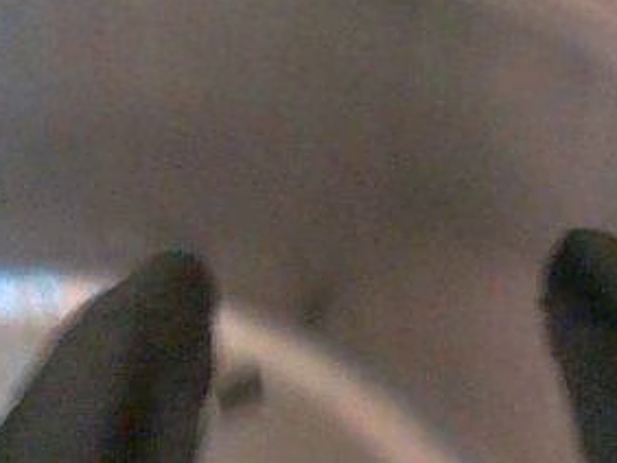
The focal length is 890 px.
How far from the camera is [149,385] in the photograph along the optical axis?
0.073m

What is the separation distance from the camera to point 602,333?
8.4 centimetres

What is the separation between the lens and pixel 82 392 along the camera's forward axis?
0.069m

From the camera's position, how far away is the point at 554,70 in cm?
22.2

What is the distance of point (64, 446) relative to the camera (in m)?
0.064

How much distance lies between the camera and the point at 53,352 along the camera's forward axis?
2.97 inches

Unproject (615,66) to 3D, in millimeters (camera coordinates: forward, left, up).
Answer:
(211, -74, 40)

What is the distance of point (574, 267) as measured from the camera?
0.092 m

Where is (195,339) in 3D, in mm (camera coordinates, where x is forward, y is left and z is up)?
(88, 11, -11)

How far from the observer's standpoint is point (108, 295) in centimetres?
8.6

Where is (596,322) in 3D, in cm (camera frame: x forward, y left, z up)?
(8.5, -2.8, -0.9)

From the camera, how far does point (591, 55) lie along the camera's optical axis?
0.215 meters
